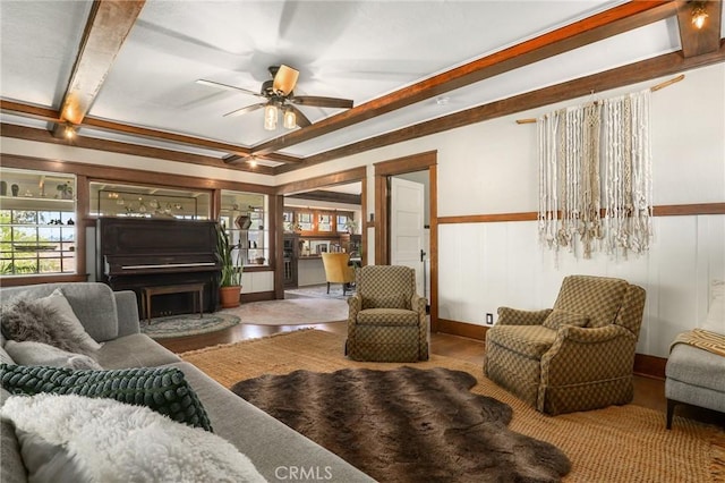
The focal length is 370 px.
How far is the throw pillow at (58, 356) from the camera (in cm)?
138.8
